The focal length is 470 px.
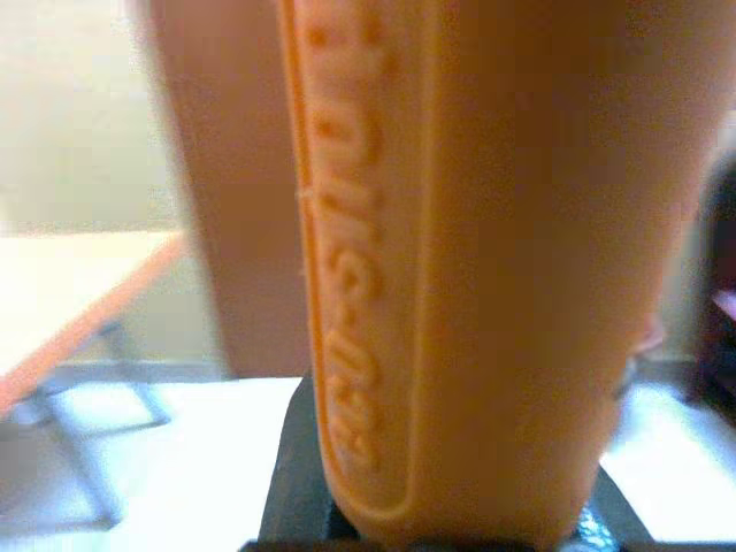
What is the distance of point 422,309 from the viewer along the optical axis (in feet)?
0.169

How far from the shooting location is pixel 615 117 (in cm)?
4.1

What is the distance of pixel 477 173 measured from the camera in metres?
0.044

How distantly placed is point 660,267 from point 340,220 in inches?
1.38

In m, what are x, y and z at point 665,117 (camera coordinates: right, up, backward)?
(0.027, 0.015, -0.042)

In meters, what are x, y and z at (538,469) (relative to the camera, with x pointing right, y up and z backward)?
(0.021, -0.024, -0.058)

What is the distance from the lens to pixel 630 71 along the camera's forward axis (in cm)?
4.0

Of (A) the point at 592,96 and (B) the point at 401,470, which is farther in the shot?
(B) the point at 401,470

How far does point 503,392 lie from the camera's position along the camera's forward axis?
5.3 centimetres

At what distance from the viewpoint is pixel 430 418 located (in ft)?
0.186

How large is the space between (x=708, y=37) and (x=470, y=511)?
59 millimetres

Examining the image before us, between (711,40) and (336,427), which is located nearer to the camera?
(711,40)

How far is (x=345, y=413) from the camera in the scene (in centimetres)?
6.4

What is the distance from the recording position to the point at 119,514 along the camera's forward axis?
97.2 centimetres

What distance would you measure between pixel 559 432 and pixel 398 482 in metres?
0.022

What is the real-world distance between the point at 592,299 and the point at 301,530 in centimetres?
5.0

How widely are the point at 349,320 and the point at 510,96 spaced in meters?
0.031

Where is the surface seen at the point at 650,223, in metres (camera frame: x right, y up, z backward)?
(0.028, 0.005, -0.046)

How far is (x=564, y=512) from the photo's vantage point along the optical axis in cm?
6.2

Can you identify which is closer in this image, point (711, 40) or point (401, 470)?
point (711, 40)
